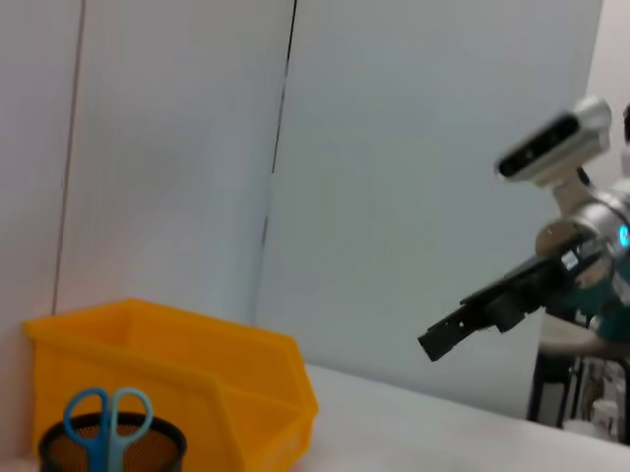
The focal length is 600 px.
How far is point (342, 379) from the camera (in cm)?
81.3
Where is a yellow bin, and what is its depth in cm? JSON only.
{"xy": [268, 397], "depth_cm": 55.3}
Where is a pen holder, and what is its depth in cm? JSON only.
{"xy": [158, 451], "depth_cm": 37.7}
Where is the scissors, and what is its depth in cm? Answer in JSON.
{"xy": [105, 449], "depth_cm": 36.0}
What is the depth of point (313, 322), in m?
0.88
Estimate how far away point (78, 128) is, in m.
0.52
